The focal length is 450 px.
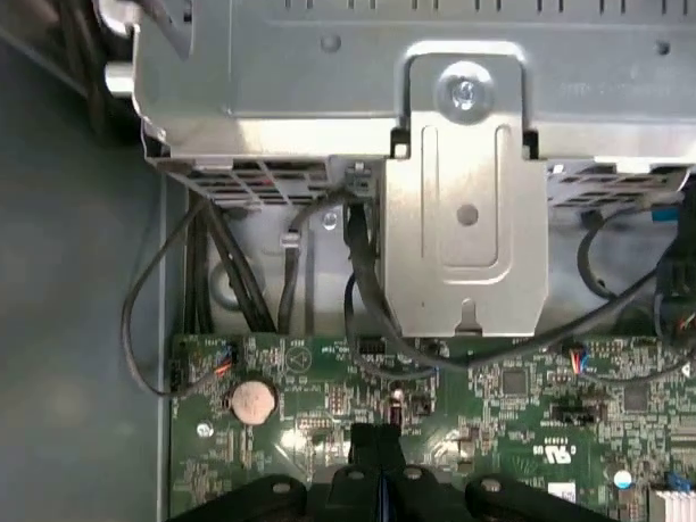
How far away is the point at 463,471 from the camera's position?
0.685 ft

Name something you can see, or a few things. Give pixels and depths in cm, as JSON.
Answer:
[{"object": "coin battery", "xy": [253, 400], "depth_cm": 20.5}]

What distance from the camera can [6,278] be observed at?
0.357ft

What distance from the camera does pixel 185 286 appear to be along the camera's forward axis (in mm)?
226

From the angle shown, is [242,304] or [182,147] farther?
[242,304]

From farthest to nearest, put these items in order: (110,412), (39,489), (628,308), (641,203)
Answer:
(628,308)
(641,203)
(110,412)
(39,489)

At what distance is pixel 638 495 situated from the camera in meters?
0.208

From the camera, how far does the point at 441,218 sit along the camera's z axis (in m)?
0.133

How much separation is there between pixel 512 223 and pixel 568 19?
6.4cm

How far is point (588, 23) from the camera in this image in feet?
0.445

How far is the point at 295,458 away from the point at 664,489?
174mm

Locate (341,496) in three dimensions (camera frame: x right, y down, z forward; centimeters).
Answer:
(-0.1, 5.2, 9.7)

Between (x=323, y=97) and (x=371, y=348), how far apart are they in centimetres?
11.8

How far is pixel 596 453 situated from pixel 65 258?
0.234 metres

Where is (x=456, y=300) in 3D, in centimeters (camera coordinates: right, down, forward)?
(3.2, 1.2, 13.2)

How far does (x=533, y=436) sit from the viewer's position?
210mm

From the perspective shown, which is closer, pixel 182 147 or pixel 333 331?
pixel 182 147

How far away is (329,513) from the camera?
0.089 m
